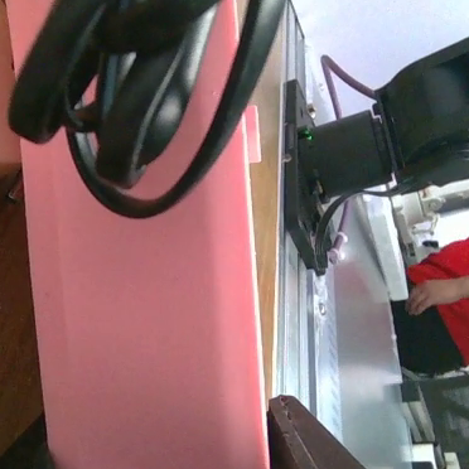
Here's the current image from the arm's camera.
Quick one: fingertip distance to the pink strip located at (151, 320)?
34 mm
